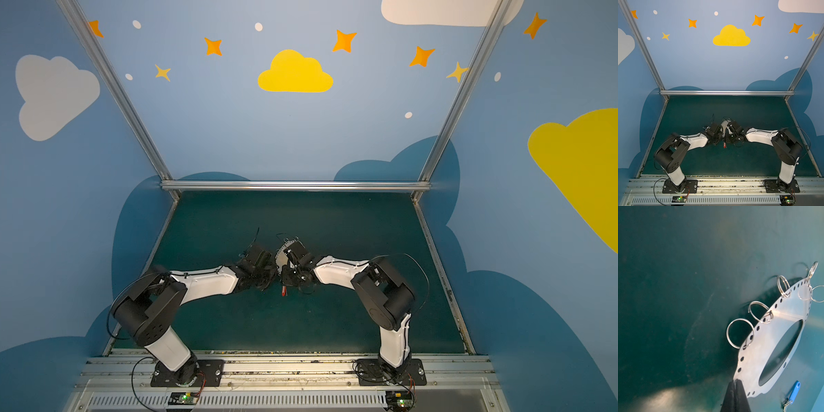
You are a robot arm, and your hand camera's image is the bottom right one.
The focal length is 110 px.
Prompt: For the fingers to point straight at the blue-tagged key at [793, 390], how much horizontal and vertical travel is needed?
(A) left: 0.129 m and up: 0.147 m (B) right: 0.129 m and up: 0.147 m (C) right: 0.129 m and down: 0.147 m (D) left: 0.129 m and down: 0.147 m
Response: C

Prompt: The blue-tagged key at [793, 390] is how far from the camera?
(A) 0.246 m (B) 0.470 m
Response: A

